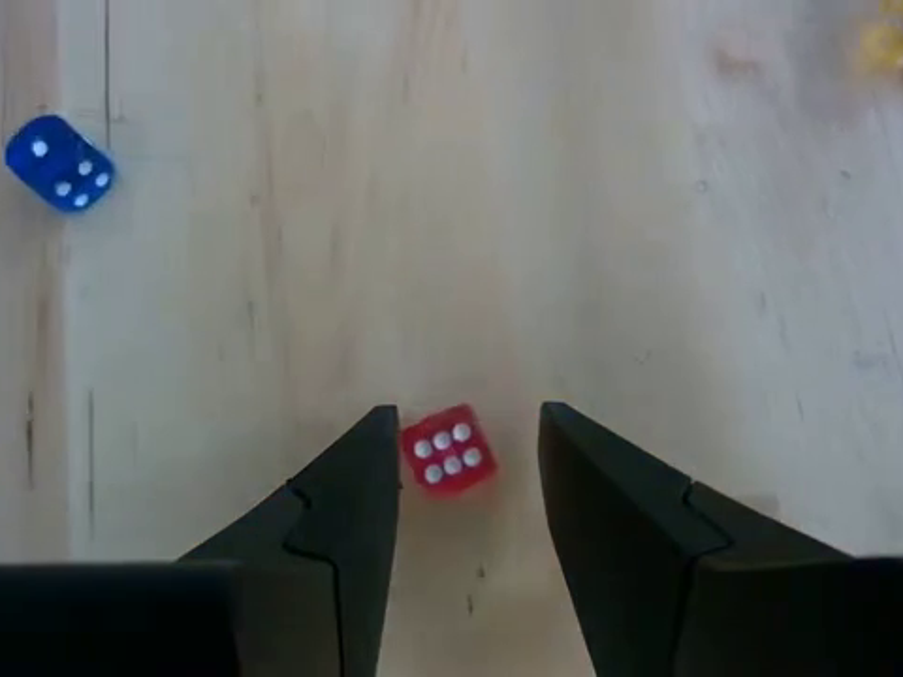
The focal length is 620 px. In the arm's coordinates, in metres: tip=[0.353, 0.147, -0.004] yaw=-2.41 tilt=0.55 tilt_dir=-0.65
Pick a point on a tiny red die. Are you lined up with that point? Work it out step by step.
Tiny red die: pixel (448, 452)
Where the gripper would land: (484, 443)
Gap right in the picture ≈ -0.007 m
Gap up in the picture ≈ -0.002 m
Picture right, in the arm's axes = (cos(yaw), sin(yaw)) = (cos(-2.41), sin(-2.41)) = (-0.744, -0.668)
Picture up, in the arm's axes = (-sin(yaw), cos(yaw)) = (0.668, -0.744)
Move = gap right × picture right + gap up × picture up = -0.007 × (-0.744, -0.668) + (-0.002) × (0.668, -0.744) = (0.004, 0.006) m
New position = tip + move = (0.353, 0.147) + (0.004, 0.006) = (0.357, 0.153) m
Length of the move = √(0.004² + 0.006²) = 0.007 m
Lined up (within 0.02 m)? 0.007 < 0.02, so yes
